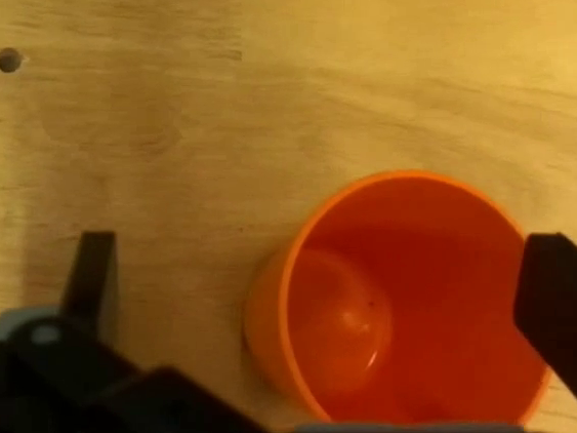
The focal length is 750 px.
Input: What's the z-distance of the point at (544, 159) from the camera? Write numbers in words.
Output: Thirty-three centimetres
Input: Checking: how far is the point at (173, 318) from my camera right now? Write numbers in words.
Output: Twenty-seven centimetres
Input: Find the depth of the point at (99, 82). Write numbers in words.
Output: Twenty-eight centimetres
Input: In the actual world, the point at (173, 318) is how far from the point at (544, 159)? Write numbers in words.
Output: Seventeen centimetres
